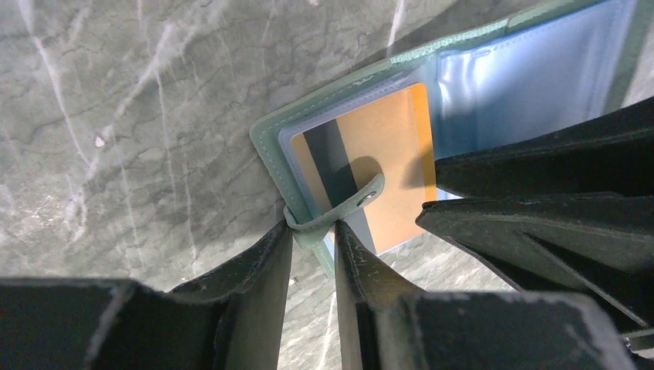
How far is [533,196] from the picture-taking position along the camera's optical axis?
115mm

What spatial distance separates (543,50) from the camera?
144mm

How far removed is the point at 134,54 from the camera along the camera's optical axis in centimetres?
9.3

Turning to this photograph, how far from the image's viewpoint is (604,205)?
0.102 meters

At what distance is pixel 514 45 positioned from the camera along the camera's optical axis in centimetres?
13.6

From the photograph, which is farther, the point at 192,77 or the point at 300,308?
the point at 300,308

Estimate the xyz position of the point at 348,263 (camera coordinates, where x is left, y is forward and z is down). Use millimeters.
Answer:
(-6, 93, 21)

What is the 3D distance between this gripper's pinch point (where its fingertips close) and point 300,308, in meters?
0.068

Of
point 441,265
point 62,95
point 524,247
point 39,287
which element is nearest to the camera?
point 39,287

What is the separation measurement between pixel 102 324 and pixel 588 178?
0.153 metres

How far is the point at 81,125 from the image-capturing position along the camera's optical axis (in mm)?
97

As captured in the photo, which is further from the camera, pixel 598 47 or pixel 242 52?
pixel 598 47

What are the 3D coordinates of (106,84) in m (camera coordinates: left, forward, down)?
(0.063, 0.094, -0.029)

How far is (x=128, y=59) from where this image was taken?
0.093 m

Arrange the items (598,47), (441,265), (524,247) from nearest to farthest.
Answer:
(524,247), (598,47), (441,265)

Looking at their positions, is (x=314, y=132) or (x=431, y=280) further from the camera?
(x=431, y=280)

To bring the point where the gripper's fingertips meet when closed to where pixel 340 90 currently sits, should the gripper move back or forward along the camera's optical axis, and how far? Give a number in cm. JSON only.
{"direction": "back", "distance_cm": 2.6}

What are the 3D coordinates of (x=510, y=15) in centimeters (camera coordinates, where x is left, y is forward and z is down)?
(-7.5, 13.5, -7.0)

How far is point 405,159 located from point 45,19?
0.125 metres

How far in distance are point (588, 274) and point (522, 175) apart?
1.67 inches

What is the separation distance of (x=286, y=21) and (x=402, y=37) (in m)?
0.046

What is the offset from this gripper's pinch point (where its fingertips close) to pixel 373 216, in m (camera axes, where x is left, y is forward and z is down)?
(-0.029, 0.009, -0.003)

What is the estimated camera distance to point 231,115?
0.114m

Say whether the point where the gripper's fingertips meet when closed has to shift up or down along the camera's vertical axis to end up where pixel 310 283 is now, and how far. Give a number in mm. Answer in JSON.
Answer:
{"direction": "down", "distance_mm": 35}

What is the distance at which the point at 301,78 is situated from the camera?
4.59 inches

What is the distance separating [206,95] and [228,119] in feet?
0.036

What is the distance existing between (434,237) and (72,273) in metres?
0.183
